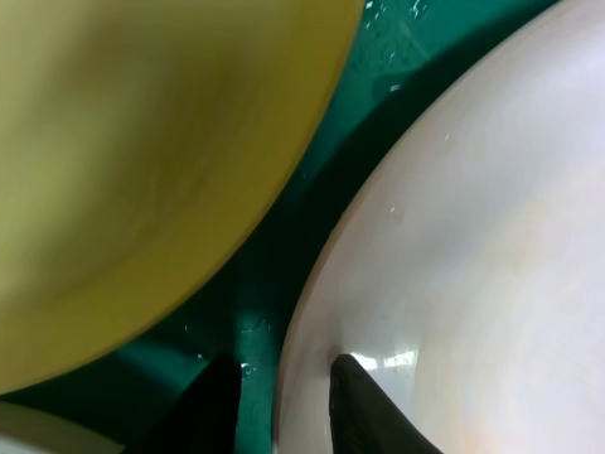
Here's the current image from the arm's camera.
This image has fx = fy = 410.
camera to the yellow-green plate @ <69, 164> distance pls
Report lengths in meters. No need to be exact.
0.08 meters
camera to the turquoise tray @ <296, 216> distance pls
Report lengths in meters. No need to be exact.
0.09 meters
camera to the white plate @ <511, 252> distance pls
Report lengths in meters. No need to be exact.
0.10 meters
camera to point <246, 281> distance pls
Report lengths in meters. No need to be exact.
0.10 meters
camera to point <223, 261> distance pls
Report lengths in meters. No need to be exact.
0.07 meters
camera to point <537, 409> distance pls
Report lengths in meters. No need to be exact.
0.11 meters
